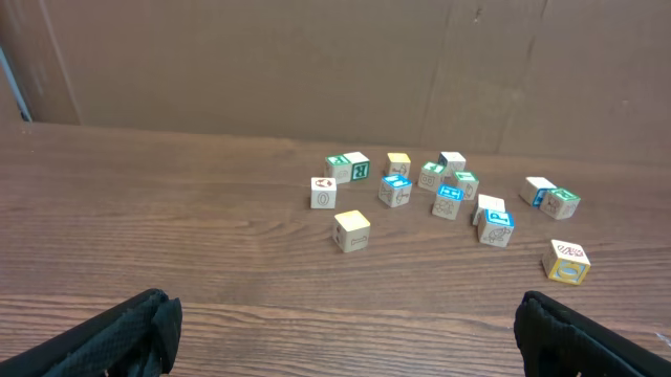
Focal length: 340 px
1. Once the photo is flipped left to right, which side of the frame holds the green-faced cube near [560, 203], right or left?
Left
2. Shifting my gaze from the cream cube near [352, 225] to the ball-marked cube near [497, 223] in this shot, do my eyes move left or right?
Right
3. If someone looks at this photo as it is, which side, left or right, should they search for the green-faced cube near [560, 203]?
Right
